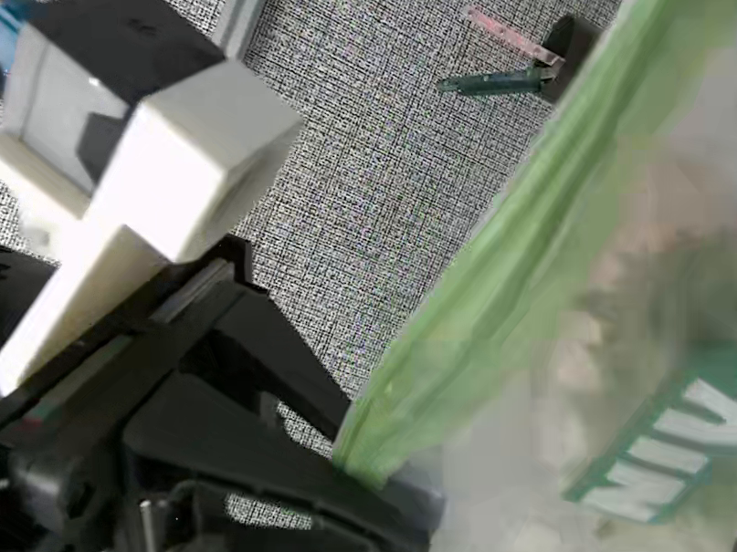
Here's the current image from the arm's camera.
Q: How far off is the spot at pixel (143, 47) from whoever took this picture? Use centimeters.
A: 12.6 cm
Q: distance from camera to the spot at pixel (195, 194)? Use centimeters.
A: 11.6 cm
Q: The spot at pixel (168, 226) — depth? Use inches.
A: 4.8 in
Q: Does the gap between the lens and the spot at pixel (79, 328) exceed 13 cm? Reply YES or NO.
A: YES
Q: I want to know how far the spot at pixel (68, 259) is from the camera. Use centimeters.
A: 13.8 cm
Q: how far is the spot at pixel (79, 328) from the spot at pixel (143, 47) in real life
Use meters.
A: 0.072 m
